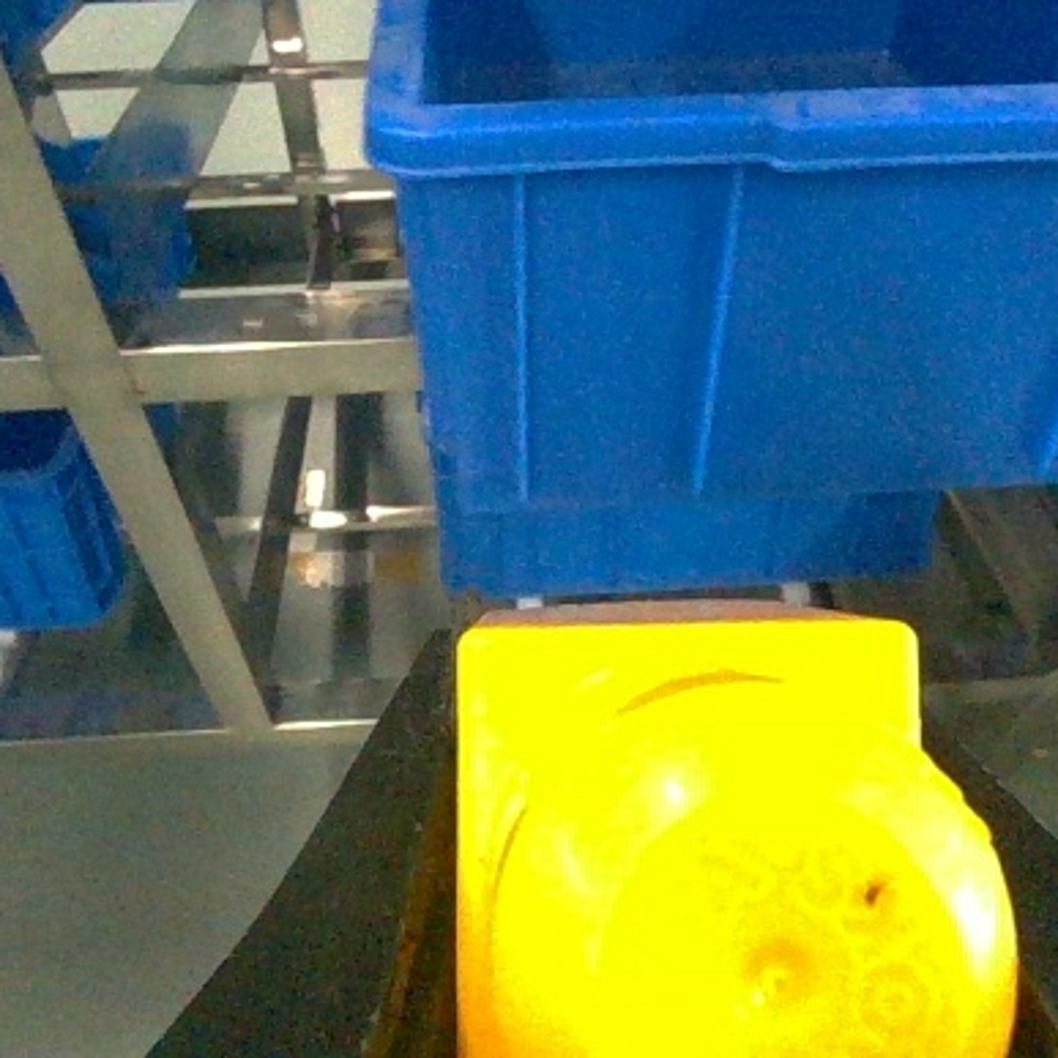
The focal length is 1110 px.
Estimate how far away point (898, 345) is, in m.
0.377
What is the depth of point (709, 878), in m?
0.063
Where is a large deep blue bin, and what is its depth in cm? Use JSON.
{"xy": [870, 157], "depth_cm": 30.4}
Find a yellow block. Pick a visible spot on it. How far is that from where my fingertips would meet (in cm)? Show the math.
Where the fingertips would meet: pixel (636, 674), depth: about 10.0 cm
Yellow block: pixel (720, 884), depth: about 6.3 cm
Forward = object depth - fingertip depth = 6.3 - 10.0 = -3.7 cm
Right of the fingertips: about 0.2 cm
Down from the fingertips: about 0.4 cm
Total distance = sqrt(forward^2 + right^2 + down^2) = sqrt((-3.7)^2 + 0.2^2 + 0.4^2) = 3.7 cm
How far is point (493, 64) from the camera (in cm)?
73.6
